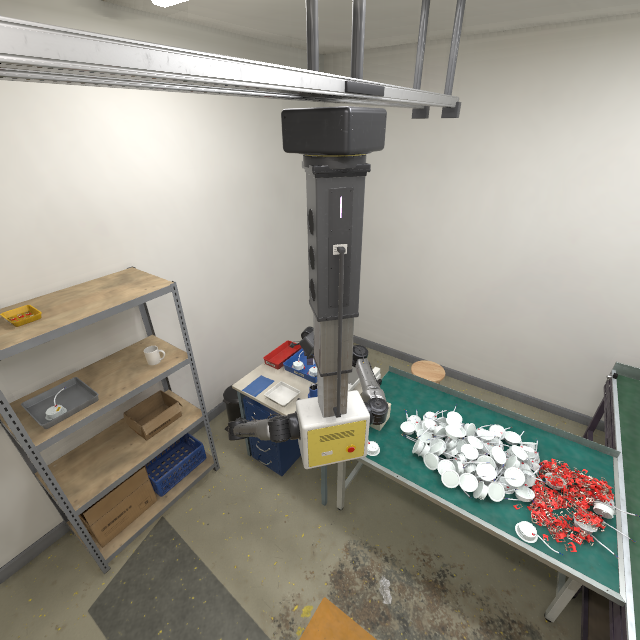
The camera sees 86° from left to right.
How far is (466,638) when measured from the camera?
180.7cm

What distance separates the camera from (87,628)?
185.8cm

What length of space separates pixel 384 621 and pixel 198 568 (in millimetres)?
1129

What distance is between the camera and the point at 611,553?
1471 millimetres

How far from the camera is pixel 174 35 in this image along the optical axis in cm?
200.2

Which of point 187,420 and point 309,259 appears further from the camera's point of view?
point 187,420

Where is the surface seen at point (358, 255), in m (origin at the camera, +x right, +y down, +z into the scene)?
(0.125, -0.209, 1.113)

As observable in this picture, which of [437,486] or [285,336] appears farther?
[285,336]

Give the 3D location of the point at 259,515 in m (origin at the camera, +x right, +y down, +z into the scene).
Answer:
(-0.421, 1.361, 2.386)

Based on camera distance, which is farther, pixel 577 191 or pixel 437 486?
pixel 577 191

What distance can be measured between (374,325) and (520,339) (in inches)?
58.20

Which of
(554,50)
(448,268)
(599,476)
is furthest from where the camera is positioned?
(448,268)

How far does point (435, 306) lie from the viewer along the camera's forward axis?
3441 millimetres

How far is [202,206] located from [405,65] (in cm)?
196.6

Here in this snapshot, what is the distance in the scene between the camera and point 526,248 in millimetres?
2772

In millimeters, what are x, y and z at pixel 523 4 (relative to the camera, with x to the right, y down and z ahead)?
(1074, -1664, 1808)

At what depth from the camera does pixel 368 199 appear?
133.08 inches

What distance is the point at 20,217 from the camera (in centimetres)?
166.2

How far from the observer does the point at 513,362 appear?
10.564ft

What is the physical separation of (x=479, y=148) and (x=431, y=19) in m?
0.966

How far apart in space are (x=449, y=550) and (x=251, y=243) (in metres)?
2.679

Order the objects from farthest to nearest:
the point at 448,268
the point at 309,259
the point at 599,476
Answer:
the point at 448,268 → the point at 599,476 → the point at 309,259

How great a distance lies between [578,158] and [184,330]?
2.872 meters
